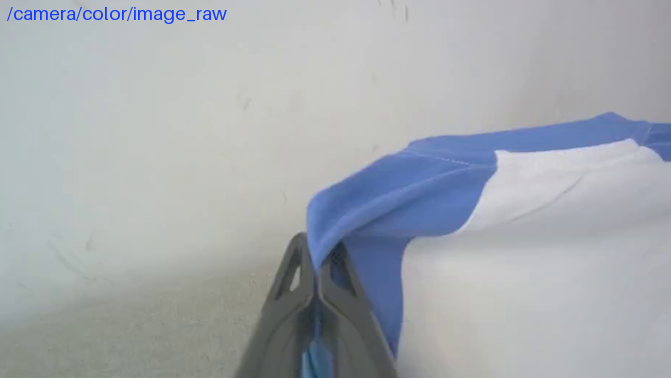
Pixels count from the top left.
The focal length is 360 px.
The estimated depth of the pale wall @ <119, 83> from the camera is 31.9 centimeters.
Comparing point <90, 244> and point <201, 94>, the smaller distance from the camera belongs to point <201, 94>.
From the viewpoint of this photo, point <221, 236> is 44.6 centimeters away.
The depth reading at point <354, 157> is 43.8 centimeters.
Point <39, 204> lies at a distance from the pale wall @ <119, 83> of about 16.4 centimeters.
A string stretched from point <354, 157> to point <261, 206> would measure 12.9 centimeters.
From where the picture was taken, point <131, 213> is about 39.4 centimeters away.
